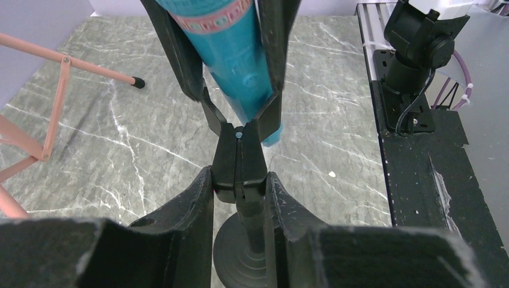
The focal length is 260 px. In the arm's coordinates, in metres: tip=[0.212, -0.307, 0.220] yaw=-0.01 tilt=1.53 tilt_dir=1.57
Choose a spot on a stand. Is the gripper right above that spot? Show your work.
Stand: pixel (239, 162)
Going straight down, the gripper lands at: (243, 176)
Gap right in the image ≈ 0.000 m
Gap up in the image ≈ 0.001 m
Image right, in the arm's axes = (cos(yaw), sin(yaw)) = (cos(-0.01), sin(-0.01)) = (1.000, -0.010)
Image up, in the arm's axes = (-sin(yaw), cos(yaw)) = (0.010, 1.000)
Move = gap right × image right + gap up × image up = 0.000 × (1.000, -0.010) + 0.001 × (0.010, 1.000) = (0.000, 0.001) m
Target = tip + move = (0.212, -0.307) + (0.000, 0.001) = (0.212, -0.306) m
Length of the move = √(0.000² + 0.001²) = 0.001 m
Lined up (within 0.02 m)? 0.001 < 0.02, so yes
